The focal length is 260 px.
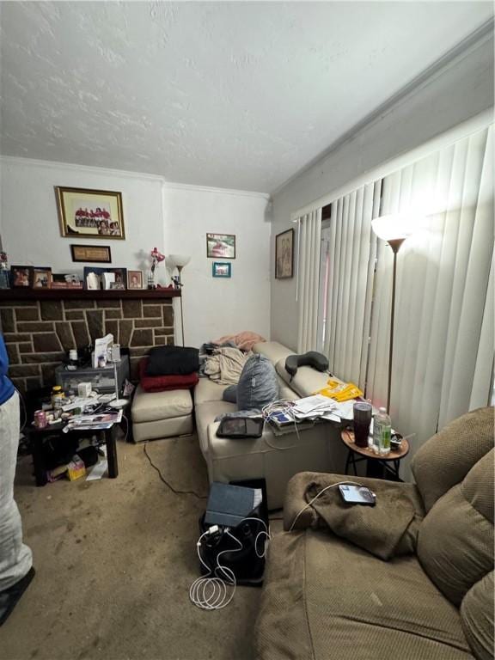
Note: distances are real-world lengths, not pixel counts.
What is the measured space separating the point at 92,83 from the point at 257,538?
2628 millimetres

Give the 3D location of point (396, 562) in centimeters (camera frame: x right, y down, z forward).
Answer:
(55, 85, 96)

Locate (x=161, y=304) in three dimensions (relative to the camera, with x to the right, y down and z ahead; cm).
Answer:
(-100, -29, 305)

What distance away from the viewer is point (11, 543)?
117 centimetres

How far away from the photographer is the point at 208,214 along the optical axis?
325 cm

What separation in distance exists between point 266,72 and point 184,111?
0.61 m

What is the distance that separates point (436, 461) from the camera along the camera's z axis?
3.40 ft

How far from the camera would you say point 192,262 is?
10.8 feet

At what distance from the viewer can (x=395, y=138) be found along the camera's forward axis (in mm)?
1633

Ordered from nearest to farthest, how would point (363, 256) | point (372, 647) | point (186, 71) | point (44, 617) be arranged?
point (372, 647) < point (44, 617) < point (186, 71) < point (363, 256)

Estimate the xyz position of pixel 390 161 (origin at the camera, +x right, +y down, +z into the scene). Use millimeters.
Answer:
(815, -962, 1497)

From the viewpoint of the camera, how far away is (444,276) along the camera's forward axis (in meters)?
1.35

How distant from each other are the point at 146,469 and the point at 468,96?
2955 millimetres

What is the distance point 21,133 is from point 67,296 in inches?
52.7

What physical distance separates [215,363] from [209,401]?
63 cm

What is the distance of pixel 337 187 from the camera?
2.11m

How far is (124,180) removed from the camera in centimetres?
279

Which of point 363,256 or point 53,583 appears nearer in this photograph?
point 53,583

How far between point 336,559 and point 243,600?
1.87 ft

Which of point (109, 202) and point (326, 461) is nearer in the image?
point (326, 461)

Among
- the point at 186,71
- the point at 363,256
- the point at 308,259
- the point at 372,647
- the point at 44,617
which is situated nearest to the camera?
the point at 372,647

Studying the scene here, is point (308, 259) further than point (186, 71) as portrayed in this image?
Yes

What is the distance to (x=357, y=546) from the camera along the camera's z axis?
40.1 inches
